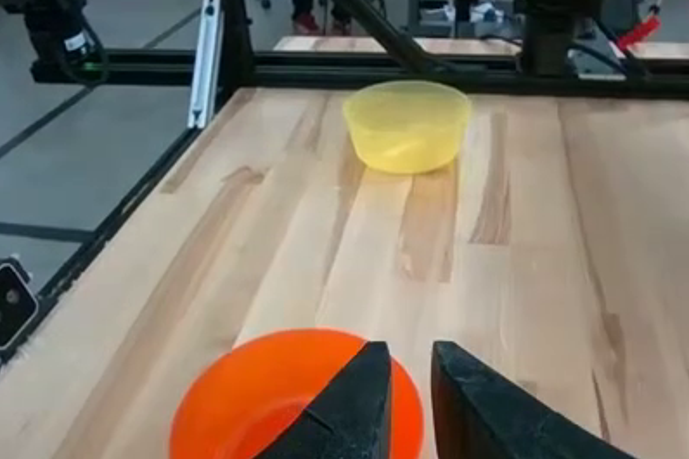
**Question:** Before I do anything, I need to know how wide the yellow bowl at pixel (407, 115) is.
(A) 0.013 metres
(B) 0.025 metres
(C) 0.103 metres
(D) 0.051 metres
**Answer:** (C) 0.103 metres

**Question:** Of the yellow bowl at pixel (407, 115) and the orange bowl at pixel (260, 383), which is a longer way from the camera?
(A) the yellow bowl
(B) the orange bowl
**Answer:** (A) the yellow bowl

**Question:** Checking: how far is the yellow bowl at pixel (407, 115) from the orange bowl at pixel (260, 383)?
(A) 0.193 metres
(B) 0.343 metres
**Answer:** (B) 0.343 metres

